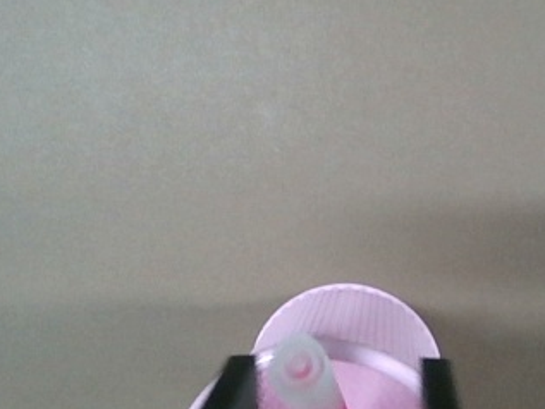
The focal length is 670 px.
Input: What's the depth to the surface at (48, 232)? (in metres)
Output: 0.303 metres
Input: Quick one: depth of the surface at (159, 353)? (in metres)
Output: 0.299 metres
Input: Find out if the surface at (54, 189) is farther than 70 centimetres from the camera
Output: no
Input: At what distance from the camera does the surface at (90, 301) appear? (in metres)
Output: 0.303 metres
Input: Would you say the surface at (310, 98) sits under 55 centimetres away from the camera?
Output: yes
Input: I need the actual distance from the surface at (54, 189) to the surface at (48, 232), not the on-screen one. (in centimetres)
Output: 1.9 centimetres
